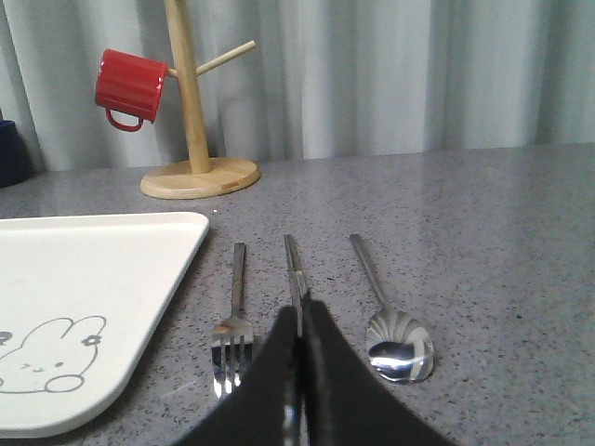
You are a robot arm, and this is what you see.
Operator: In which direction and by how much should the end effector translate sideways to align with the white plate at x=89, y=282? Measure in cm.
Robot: Left by 16.1 cm
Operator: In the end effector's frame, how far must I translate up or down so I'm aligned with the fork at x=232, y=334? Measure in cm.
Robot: Down by 8.4 cm
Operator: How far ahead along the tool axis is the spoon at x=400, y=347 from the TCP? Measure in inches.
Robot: 4.4 in
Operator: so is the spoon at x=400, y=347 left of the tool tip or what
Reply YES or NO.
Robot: NO
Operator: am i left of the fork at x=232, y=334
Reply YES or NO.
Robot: NO
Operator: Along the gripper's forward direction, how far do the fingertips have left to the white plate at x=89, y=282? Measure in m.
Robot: 0.212 m
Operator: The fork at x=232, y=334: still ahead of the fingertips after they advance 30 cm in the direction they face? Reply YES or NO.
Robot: NO
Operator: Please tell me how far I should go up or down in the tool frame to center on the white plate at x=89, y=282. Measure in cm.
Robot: Down by 10.3 cm
